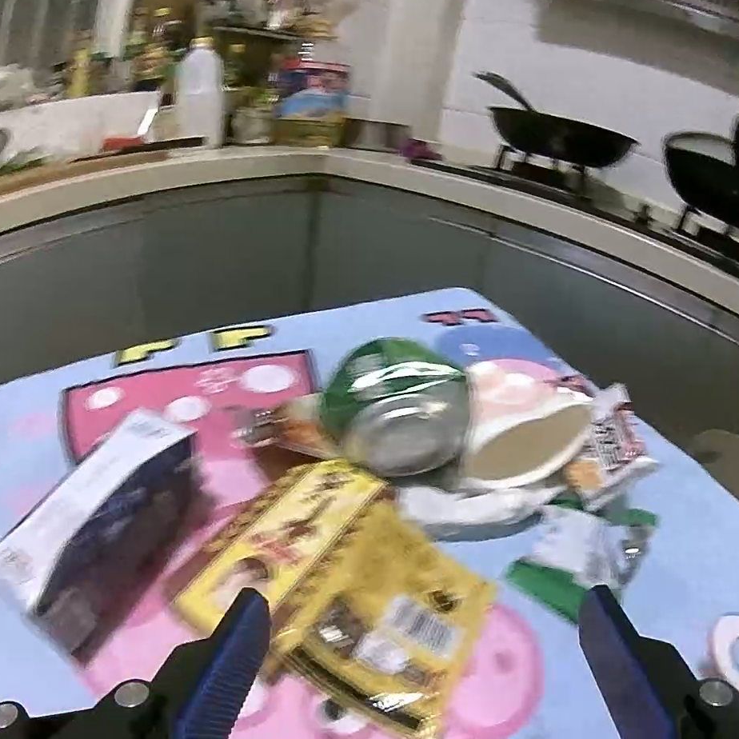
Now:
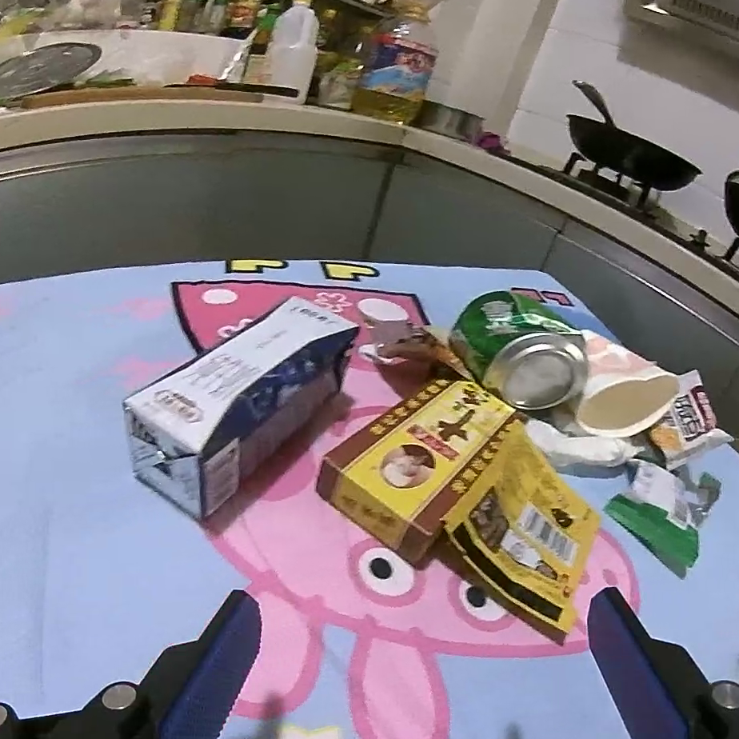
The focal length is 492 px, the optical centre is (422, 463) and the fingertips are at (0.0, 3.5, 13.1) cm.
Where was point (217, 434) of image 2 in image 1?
[50, 588]
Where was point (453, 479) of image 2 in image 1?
[293, 592]
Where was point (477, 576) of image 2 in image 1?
[329, 690]
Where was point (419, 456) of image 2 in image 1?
[257, 569]
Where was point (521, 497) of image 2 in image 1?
[387, 589]
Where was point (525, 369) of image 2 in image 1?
[389, 437]
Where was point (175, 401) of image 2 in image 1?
[17, 559]
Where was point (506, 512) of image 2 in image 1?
[363, 614]
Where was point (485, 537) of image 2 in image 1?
[334, 649]
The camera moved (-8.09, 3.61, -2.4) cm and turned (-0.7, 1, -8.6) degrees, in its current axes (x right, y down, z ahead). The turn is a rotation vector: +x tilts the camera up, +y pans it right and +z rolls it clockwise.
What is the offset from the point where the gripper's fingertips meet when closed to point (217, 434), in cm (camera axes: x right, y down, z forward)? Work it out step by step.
Same point in image 1: (50, 588)
Lens distortion: too large to triangulate
Depth ~ 17.1 cm
Right of the camera ~ -7.6 cm
Down from the camera ~ -1.1 cm
From the fingertips = (right, down, depth) - fingertips = (-7.6, -1.1, 17.1) - (0.0, 3.5, 13.1) = (-7.6, -4.6, 4.0) cm
Is that point where the fingertips would close? no
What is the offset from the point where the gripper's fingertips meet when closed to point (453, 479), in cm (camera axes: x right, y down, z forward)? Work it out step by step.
Same point in image 1: (293, 592)
Lens distortion: small
With the camera's turn undone = (293, 592) rotated by (0.7, -1, 8.6) degrees = (267, 565)
Parallax in x = 267 - 453 = -186 px
Pixels from centre = 267 - 422 = -155 px
Depth = (focal length * move right - pixels from centre * move ahead) / parallax = (492 * (-8.09) - (-155) * (-2.4)) / (-186) = (-3980.28 - 372) / (-186) = -4352.28 / (-186) = 23.4 cm
Right of the camera = (x - centre x) * depth / focal length = (453 - 422) * 23.4 / 492 = 1.5 cm
Down from the camera = (y - centre y) * depth / focal length = (479 - 463) * 23.4 / 492 = 0.8 cm
From the fingertips = (right, down, depth) - fingertips = (1.5, 0.8, 23.4) - (0.0, 3.5, 13.1) = (1.5, -2.7, 10.3) cm
Is that point where the fingertips would close? no
